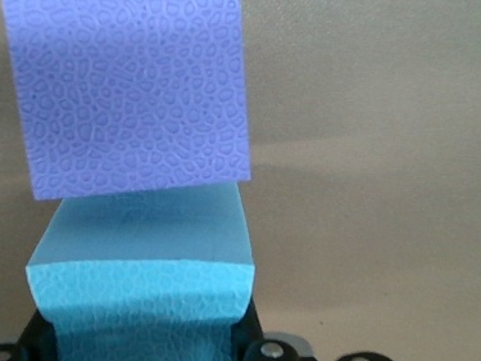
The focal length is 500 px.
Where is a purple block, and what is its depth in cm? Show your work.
Location: (126, 53)
Opposite edges: (16, 89), (242, 67)
Size in pixels = sqrt((242 - 16)^2 + (89 - 67)^2) = 227 px
Physical size ≈ 5.5 cm
Distance from the camera = focal length * physical size / size in pixels = 500 * 5.5 / 227 = 12.1 cm
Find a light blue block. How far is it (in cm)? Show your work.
Location: (141, 276)
Opposite edges: (56, 326), (246, 307)
Size in pixels = sqrt((246 - 56)^2 + (326 - 307)^2) = 191 px
Physical size ≈ 5.0 cm
Distance from the camera = focal length * physical size / size in pixels = 500 * 5.0 / 191 = 13.1 cm
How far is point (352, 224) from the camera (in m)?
0.201
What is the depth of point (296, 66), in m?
0.185
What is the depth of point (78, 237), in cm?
13.6
